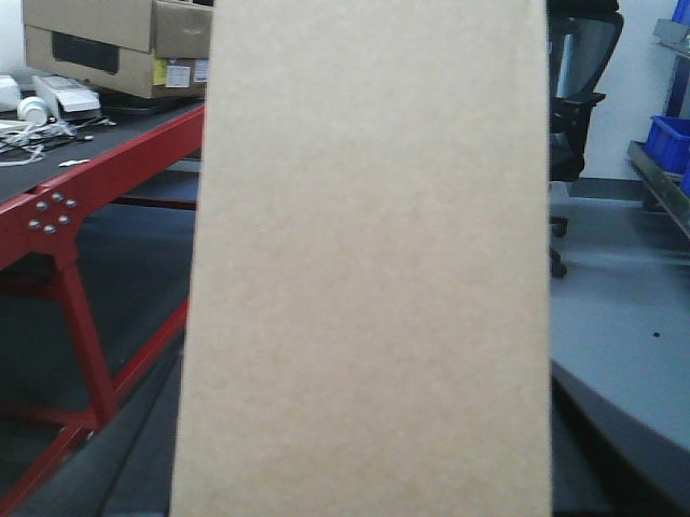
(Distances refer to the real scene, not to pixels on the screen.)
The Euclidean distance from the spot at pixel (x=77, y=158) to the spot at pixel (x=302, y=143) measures 107.5 cm.
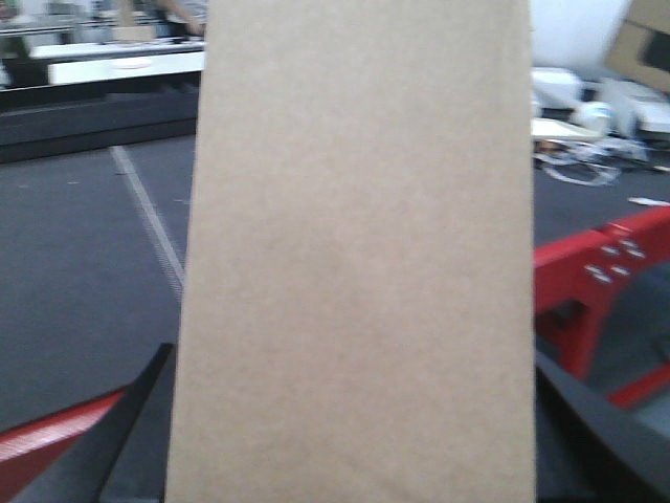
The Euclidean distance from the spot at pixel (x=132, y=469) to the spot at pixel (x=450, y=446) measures 4.7 cm.
